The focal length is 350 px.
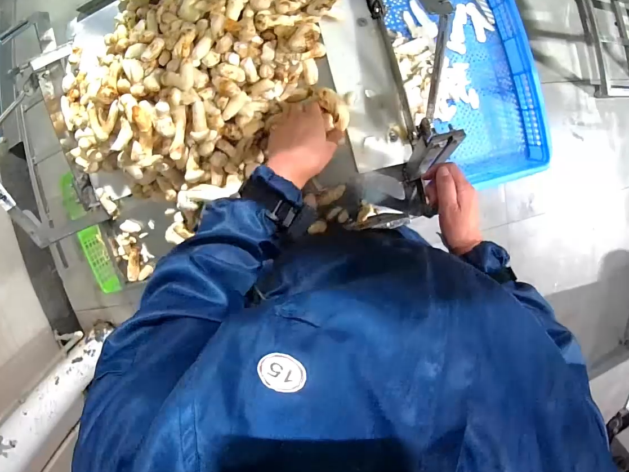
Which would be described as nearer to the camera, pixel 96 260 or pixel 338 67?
pixel 338 67

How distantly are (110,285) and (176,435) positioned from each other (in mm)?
762

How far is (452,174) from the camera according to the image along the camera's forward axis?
434mm

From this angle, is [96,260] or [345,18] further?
[96,260]

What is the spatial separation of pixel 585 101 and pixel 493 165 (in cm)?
103.9

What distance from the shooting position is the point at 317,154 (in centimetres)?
44.5

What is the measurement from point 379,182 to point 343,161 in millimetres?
72

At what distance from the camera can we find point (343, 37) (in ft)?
1.610

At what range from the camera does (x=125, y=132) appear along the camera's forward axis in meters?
0.428

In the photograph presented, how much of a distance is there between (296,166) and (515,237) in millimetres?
1368

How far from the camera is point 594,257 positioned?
57.15 inches

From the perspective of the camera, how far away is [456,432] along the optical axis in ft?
0.573

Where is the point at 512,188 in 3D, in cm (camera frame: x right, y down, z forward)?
(85.0, -19.7, 130.9)

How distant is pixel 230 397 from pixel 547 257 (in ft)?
5.570

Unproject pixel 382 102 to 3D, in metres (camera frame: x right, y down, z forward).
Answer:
(0.110, -0.214, 0.522)

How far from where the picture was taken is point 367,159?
54.4 cm

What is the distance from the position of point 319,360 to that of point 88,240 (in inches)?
31.58

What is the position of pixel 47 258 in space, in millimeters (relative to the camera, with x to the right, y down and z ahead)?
(-1341, 131, 1362)

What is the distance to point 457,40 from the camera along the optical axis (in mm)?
698

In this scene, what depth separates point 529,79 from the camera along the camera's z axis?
64.9 centimetres
